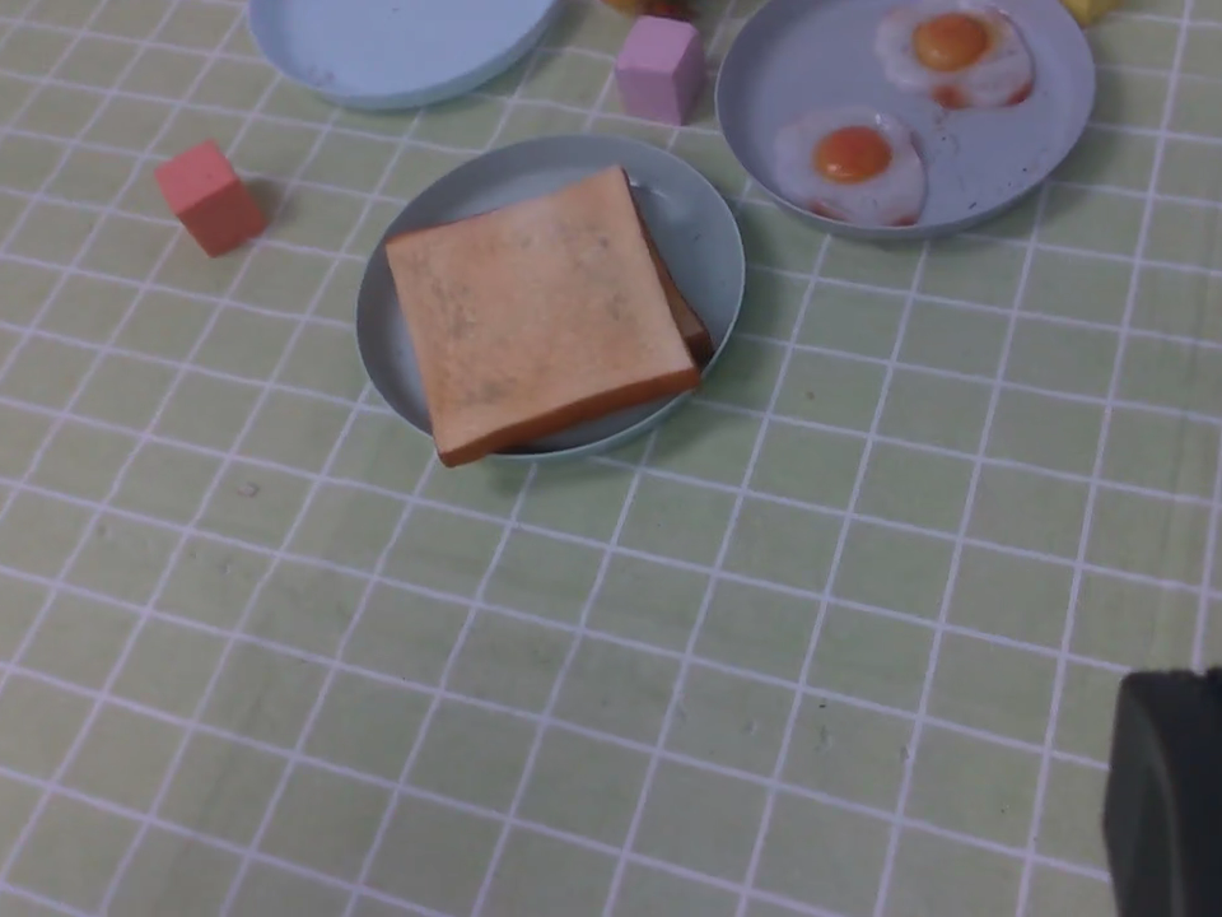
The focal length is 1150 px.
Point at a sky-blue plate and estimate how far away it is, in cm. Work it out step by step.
Location: (385, 55)
Edges: (264, 54), (523, 54)
Size in pixels = 523 - 264 = 259 px
Physical size ≈ 15.0 cm
Distance from the camera = focal length * physical size / size in pixels = 1150 * 15.0 / 259 = 66.6 cm
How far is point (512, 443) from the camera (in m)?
0.499
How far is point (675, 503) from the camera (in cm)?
50.1
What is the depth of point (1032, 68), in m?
0.587
